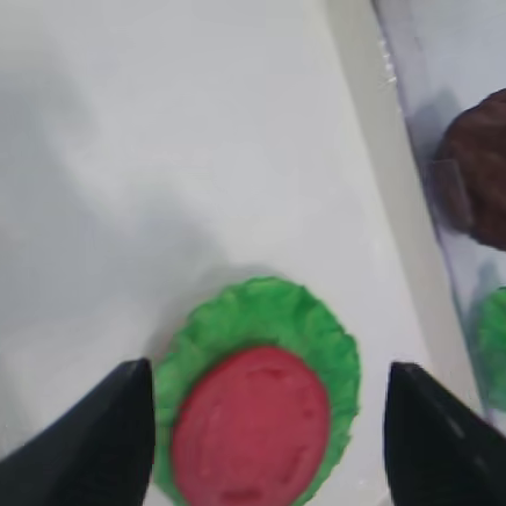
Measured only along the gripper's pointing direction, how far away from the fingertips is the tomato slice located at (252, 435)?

0.105 m

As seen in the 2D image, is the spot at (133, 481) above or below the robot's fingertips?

below

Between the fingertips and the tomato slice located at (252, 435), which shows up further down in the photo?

the tomato slice located at (252, 435)

